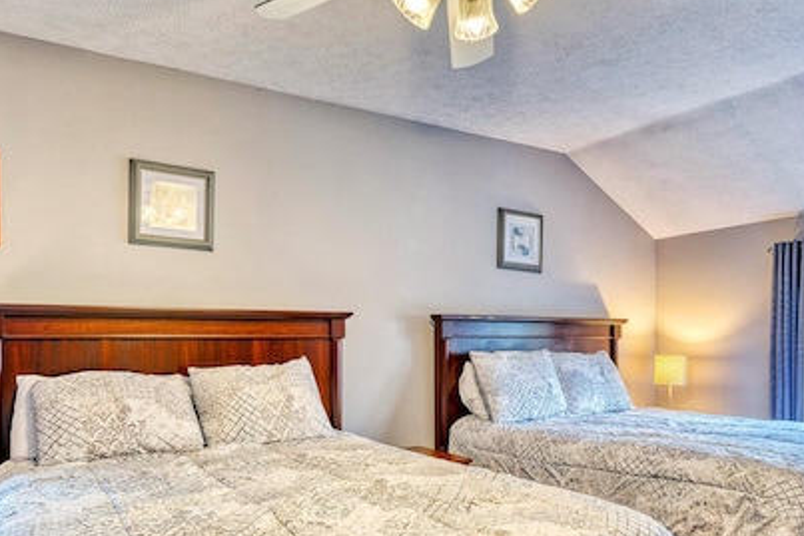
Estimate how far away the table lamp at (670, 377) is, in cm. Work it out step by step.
Edges: (671, 354), (671, 407)
Physical size: about 39.4 cm
Size in pixels = 407 - 354 = 53 px
Focal length: about 660 px
Distance from the camera = focal length * physical size / size in pixels = 660 * 39.4 / 53 = 490.6 cm
